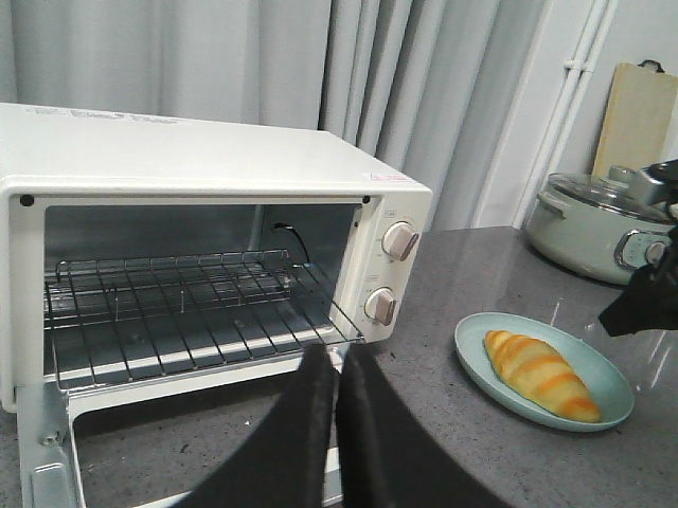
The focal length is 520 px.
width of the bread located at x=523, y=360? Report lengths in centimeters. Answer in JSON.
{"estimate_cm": 6.0}
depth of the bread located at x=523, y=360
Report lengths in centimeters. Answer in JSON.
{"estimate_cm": 57.8}
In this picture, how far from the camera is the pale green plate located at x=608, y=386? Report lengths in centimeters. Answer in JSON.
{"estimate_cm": 62.0}
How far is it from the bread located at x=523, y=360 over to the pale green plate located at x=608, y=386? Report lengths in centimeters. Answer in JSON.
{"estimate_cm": 12.8}
